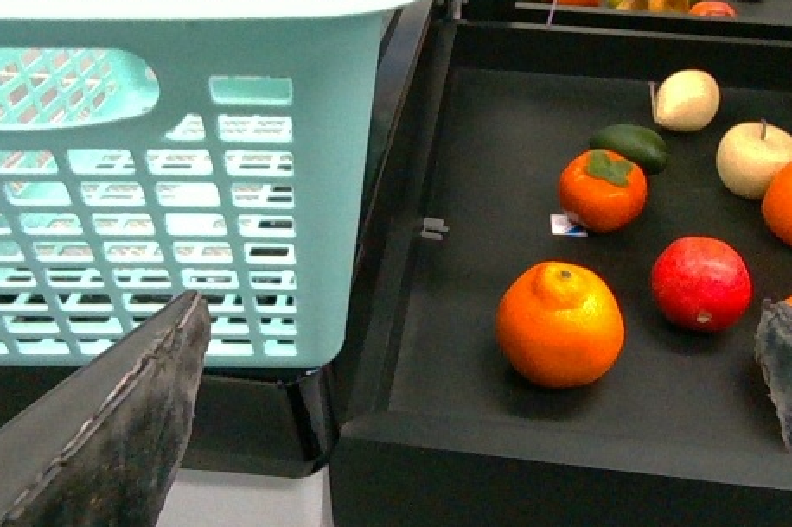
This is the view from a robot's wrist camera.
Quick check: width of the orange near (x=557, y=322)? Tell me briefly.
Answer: 9.3 cm, roughly.
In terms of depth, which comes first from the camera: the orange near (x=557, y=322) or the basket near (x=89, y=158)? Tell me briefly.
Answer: The basket is the nearer one.
